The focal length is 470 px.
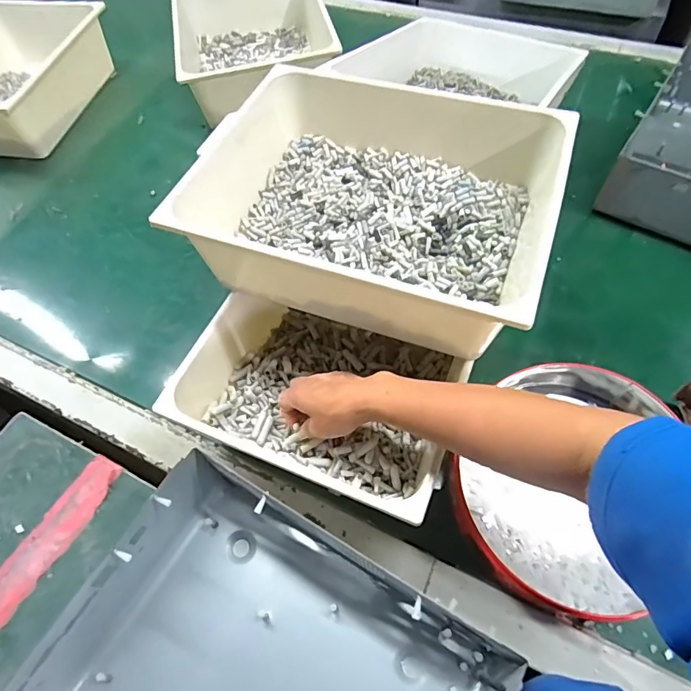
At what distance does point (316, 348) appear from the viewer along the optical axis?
23.39 inches

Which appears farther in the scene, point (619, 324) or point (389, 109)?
point (619, 324)

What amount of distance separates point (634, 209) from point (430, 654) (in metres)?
0.611

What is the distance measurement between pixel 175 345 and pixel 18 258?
1.011 ft

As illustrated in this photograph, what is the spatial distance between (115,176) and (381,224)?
527mm

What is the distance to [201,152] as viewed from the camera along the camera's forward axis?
1.582ft

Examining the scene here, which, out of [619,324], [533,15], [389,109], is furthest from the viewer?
[533,15]

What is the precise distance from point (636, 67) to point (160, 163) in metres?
0.849

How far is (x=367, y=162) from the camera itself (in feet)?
1.899

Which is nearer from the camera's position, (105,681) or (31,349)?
(105,681)

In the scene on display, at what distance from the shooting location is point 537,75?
0.724m

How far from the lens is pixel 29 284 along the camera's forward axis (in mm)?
692

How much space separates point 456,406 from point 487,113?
34.8cm

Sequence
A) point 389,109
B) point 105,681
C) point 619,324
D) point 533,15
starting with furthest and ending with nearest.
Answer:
point 533,15, point 619,324, point 389,109, point 105,681

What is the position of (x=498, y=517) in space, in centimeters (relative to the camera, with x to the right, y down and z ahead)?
(16.4, 18.5, 50.0)

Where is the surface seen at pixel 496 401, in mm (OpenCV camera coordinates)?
(116, 43, 359)

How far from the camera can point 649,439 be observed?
26.5 cm

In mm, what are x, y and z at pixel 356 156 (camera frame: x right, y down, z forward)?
(13, -236, 585)

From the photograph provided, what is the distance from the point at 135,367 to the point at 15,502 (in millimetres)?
199

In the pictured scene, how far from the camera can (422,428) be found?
0.379 meters

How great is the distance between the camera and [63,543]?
50.3 centimetres

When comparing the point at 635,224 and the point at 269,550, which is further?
the point at 635,224

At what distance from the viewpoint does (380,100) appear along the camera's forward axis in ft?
1.811
